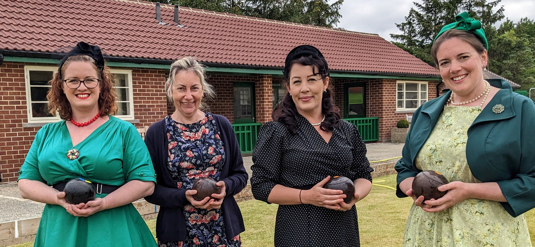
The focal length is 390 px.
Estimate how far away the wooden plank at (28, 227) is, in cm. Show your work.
Edges: (17, 229), (38, 225)
Physical span ~ 25.7 cm
Span in pixels = sqrt((38 - 17)**2 + (229 - 225)**2) = 21 px
Distance = focal length * physical span / span in pixels = 390 * 25.7 / 21 = 477.3 cm
